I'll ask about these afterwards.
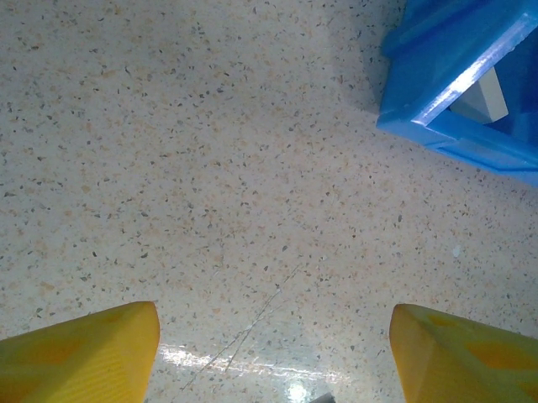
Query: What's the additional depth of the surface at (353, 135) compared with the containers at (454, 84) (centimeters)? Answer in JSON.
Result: {"answer_cm": 7.3}
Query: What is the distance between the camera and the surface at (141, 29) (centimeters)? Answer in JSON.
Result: {"answer_cm": 19.4}
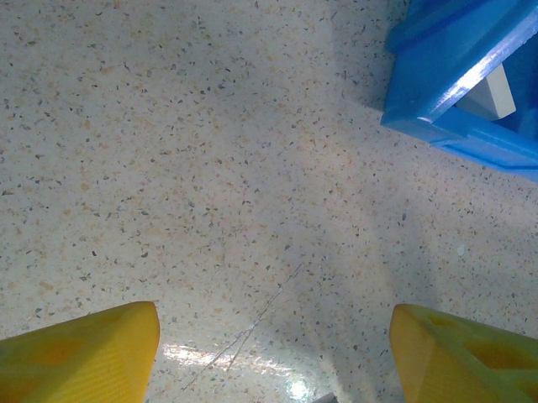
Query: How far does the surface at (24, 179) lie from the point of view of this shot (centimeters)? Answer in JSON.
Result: {"answer_cm": 18.0}
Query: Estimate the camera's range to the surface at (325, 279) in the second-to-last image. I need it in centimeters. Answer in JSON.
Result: {"answer_cm": 23.7}
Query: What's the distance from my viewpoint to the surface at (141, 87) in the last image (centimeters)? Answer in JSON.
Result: {"answer_cm": 19.3}
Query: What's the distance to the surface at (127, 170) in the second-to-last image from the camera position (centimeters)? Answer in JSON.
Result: {"answer_cm": 19.7}
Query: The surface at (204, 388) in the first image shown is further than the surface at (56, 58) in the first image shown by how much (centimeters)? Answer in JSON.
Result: {"answer_cm": 3.4}
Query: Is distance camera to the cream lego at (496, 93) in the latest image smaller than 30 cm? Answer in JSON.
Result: {"answer": true}
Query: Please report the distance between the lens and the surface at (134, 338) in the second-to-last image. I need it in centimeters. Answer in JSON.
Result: {"answer_cm": 7.9}
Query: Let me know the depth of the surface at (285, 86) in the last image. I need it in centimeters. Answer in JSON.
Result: {"answer_cm": 21.6}
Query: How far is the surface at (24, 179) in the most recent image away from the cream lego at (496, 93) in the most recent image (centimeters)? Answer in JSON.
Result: {"answer_cm": 30.0}
